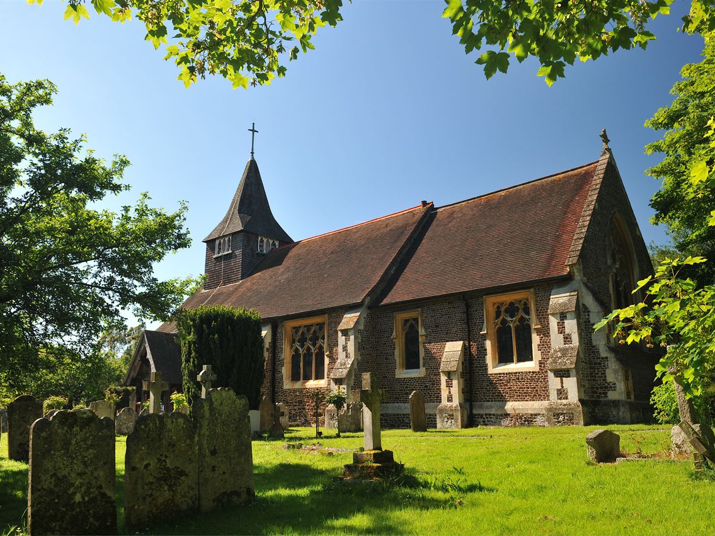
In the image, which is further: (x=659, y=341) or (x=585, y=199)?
(x=585, y=199)

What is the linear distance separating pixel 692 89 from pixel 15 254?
21.1 meters

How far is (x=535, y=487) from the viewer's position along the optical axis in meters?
6.91

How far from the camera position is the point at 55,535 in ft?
16.6

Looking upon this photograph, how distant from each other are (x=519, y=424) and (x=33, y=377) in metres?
12.9

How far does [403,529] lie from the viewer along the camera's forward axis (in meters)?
5.33

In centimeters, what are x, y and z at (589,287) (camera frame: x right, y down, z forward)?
(702, 59, 1645)

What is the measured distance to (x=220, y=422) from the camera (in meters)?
6.52

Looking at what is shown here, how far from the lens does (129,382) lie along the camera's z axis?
2660 cm

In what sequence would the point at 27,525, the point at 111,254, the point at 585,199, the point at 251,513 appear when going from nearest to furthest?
the point at 27,525
the point at 251,513
the point at 111,254
the point at 585,199

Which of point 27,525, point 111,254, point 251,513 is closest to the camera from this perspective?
point 27,525

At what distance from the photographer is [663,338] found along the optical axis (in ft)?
17.5

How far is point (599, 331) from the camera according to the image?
15.6 metres

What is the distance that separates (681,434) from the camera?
828cm

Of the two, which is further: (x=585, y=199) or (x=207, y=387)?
(x=585, y=199)

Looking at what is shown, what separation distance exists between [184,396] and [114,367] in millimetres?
24535

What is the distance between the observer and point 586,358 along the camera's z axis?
1571cm

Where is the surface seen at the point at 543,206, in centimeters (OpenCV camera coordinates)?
(682, -227, 1997)

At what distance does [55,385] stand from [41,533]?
28.5 metres

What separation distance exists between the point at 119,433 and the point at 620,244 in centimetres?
1908

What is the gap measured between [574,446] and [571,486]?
3548mm

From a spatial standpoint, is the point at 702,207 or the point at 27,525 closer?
the point at 27,525

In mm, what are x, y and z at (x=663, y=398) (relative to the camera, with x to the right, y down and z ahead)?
(7498, 3201, 13386)
